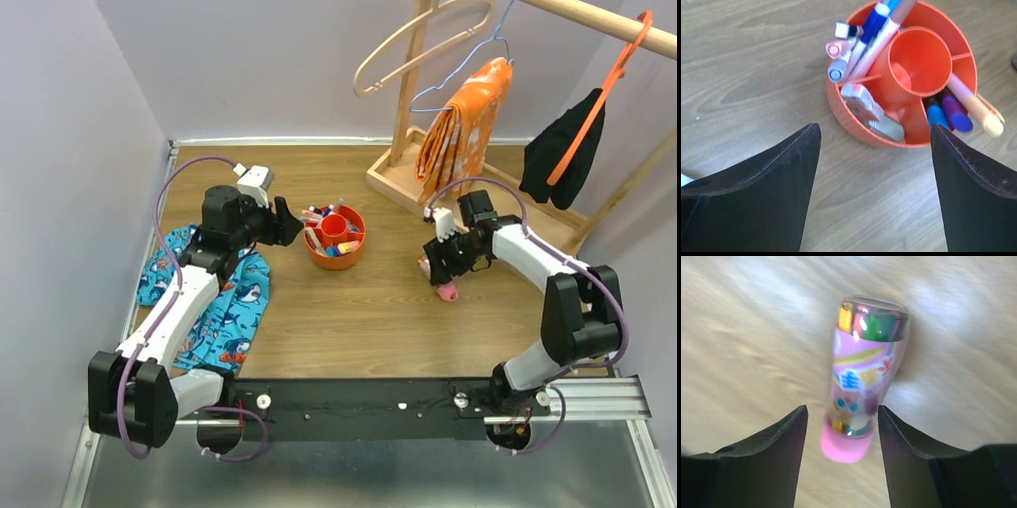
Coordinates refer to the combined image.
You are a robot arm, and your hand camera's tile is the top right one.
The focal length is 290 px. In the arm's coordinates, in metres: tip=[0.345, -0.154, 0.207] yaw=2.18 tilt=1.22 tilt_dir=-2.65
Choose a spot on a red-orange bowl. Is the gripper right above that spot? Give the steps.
Red-orange bowl: at (852, 124)
Where the gripper would land: (829, 163)
Error right in the picture ~ 0.011 m
Error up in the picture ~ 0.029 m
Picture right, in the arm's axes = (cos(yaw), sin(yaw)) = (cos(2.18), sin(2.18)) = (-0.572, 0.820)
Picture up, in the arm's axes = (-sin(yaw), cos(yaw)) = (-0.820, -0.572)
Move = error right * picture right + error up * picture up = 0.011 * (-0.572, 0.820) + 0.029 * (-0.820, -0.572) = (-0.030, -0.008) m
Target = tip + move = (0.345, -0.154) + (-0.030, -0.008) = (0.315, -0.162) m
Length of the move = sqrt((-0.030)**2 + (-0.008)**2) = 0.031 m
Lined up (within 0.02 m)? 0.031 >= 0.02, so no
